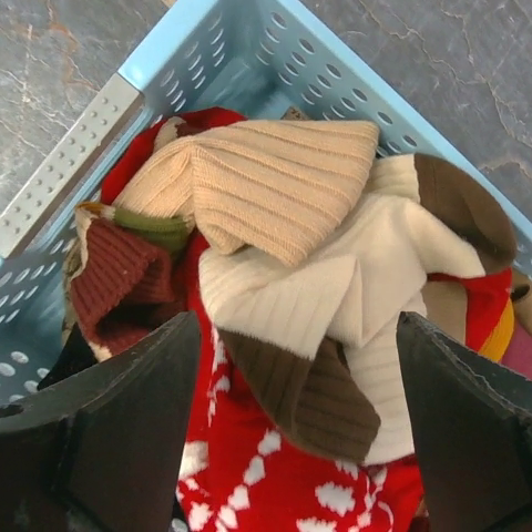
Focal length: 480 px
Question: Which direction and how far sideways to align the fingertips with the blue basket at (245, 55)? Round it.
Answer: left: 3 centimeters

Question: Camera distance of the blue basket? Round it.
Answer: 25 centimeters

Question: Align with the fabric at (262, 180): left or right?
Answer: left

Question: Forward distance along the gripper's axis, fingertips to the fabric at (262, 180)? Round it.
Answer: 7 centimeters

